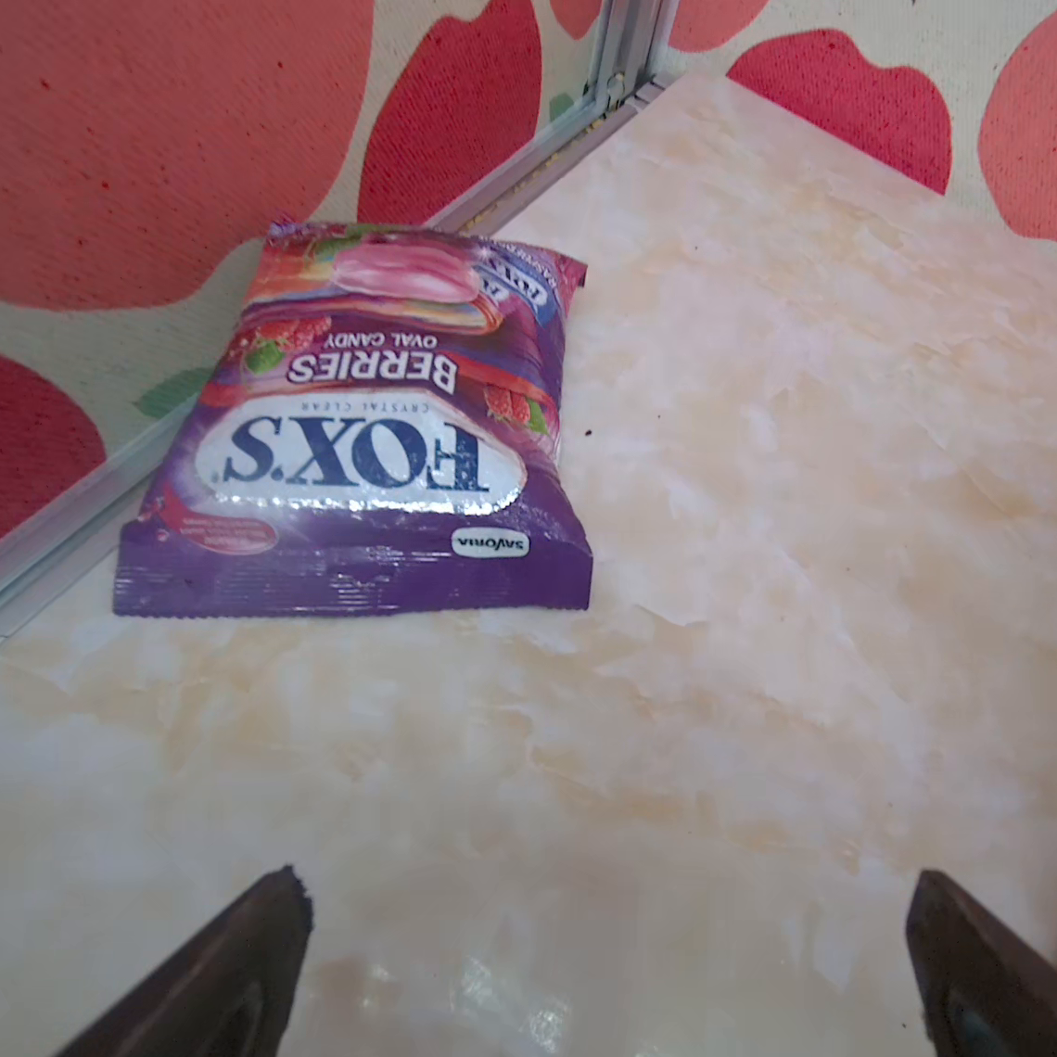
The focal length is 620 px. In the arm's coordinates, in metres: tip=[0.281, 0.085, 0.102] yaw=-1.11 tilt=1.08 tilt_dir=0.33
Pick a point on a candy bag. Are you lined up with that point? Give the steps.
Candy bag: at (362, 435)
Going straight down, the gripper lands at: (531, 937)
Offset right in the image ≈ -0.063 m
Offset up in the image ≈ 0.117 m
Image right, in the arm's axes = (cos(yaw), sin(yaw)) = (cos(-1.11), sin(-1.11)) = (0.445, -0.896)
Image up, in the arm's axes = (-sin(yaw), cos(yaw)) = (0.896, 0.445)
Move = offset right · image right + offset up · image up = -0.063 · (0.445, -0.896) + 0.117 · (0.896, 0.445) = (0.077, 0.109) m
New position = tip + move = (0.281, 0.085) + (0.077, 0.109) = (0.358, 0.194) m
Distance to move = √(0.077² + 0.109²) = 0.133 m
Lined up (within 0.02 m)? 0.133 ≥ 0.02, so no
